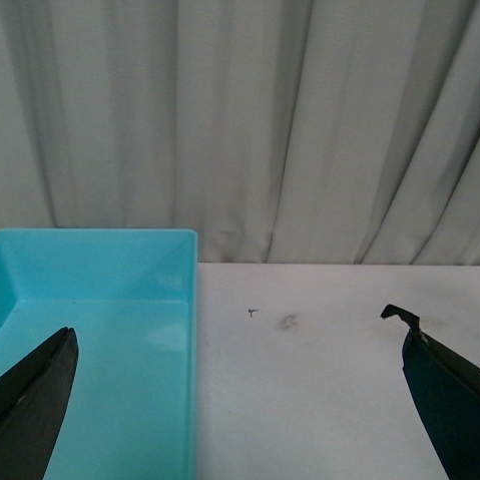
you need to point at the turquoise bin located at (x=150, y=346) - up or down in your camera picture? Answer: down
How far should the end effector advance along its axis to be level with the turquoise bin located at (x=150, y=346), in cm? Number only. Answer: 25.5
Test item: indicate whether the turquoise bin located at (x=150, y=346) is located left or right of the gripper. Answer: left
